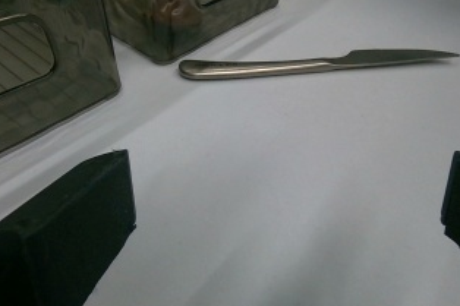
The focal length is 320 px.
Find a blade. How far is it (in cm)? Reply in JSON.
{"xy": [378, 56], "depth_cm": 26.1}
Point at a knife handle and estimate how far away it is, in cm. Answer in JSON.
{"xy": [195, 69], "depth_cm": 21.7}
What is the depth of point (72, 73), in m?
0.17
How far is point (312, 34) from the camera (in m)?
0.28
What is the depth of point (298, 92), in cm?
22.2
